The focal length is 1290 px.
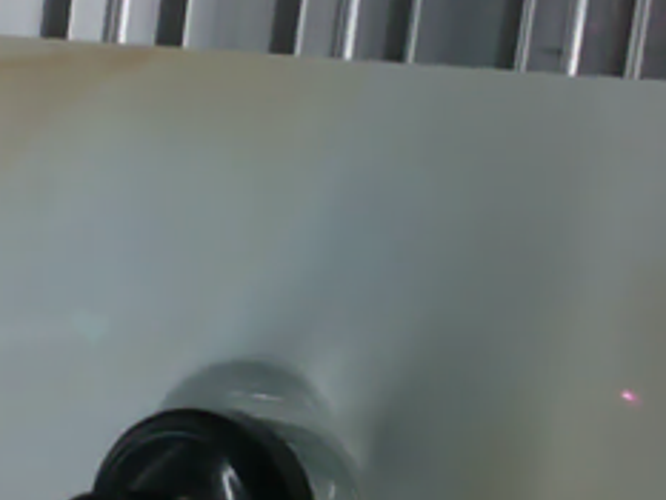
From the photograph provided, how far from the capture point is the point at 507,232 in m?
0.467

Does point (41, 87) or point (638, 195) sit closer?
point (41, 87)

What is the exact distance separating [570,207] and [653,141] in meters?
0.038

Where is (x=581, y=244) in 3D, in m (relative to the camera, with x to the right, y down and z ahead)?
(0.088, -0.002, 0.471)

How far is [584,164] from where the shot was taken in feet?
1.538

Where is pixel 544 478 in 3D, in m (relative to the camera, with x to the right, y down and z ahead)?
(0.075, 0.082, 0.477)

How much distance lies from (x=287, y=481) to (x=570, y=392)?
0.176 metres

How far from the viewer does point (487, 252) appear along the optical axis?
1.530 feet

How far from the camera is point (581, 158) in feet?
1.537

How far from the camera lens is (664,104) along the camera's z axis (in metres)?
0.471

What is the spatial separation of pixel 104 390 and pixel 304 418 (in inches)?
2.80

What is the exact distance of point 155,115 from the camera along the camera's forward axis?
0.445 meters

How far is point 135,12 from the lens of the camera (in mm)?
443

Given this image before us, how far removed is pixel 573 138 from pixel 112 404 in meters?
0.188

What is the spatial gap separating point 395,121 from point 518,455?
0.128 meters

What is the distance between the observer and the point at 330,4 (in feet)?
1.486

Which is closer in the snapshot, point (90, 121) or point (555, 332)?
point (90, 121)

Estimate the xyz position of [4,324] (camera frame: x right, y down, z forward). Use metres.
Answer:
(-0.115, 0.026, 0.444)

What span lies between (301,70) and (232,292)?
0.082 meters

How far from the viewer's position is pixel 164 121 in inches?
17.55
